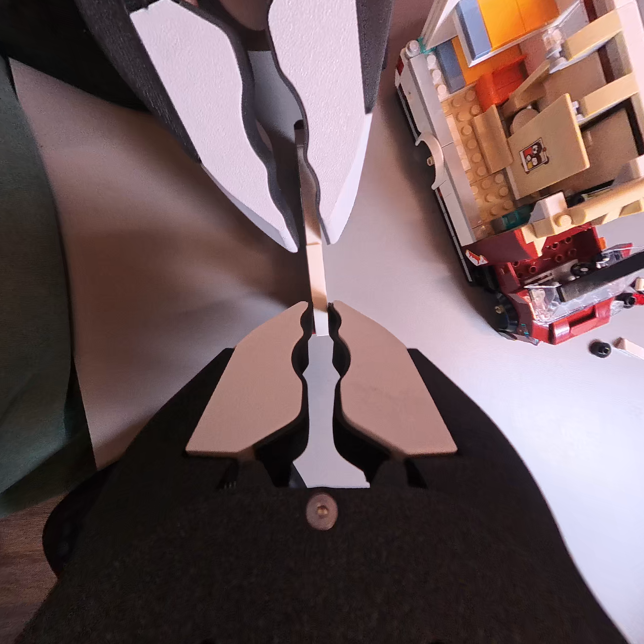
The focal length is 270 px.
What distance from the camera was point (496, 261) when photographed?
5.96 inches

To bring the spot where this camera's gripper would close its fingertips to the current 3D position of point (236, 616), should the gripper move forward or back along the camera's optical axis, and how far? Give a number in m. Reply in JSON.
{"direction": "back", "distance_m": 0.106}

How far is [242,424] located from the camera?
69 millimetres

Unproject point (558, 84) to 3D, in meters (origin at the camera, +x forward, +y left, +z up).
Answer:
(0.134, -0.117, 0.118)

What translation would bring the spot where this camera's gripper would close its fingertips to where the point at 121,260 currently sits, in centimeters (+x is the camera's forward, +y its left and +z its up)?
(3.8, 13.5, 3.3)

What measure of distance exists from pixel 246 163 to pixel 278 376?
8.4cm

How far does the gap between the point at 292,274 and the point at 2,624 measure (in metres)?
2.040

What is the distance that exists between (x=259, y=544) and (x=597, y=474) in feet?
0.918

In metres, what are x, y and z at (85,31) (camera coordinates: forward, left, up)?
(0.148, 0.130, 0.159)

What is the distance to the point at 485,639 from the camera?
0.120ft

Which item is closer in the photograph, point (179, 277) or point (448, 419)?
point (448, 419)

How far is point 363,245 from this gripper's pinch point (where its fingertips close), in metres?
0.065

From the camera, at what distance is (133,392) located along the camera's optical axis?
0.194 m

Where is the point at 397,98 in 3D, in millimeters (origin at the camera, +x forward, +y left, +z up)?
(171, -48, 142)

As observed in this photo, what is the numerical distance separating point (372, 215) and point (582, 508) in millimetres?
272

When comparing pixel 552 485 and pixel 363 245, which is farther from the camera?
pixel 552 485

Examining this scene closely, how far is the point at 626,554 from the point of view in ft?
0.695

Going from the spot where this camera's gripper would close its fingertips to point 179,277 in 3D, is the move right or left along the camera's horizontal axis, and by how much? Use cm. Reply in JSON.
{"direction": "left", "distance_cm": 9.7}

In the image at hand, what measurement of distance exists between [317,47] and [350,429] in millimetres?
115

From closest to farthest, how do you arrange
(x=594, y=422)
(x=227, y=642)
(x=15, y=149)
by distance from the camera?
1. (x=227, y=642)
2. (x=15, y=149)
3. (x=594, y=422)

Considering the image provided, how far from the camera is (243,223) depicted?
180 millimetres

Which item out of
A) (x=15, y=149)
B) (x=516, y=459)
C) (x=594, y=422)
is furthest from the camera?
(x=594, y=422)

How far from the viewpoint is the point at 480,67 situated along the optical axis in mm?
145

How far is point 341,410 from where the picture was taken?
7.3cm

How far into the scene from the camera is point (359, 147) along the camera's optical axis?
0.103 meters

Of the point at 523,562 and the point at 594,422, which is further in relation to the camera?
the point at 594,422

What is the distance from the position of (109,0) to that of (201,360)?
0.167 meters
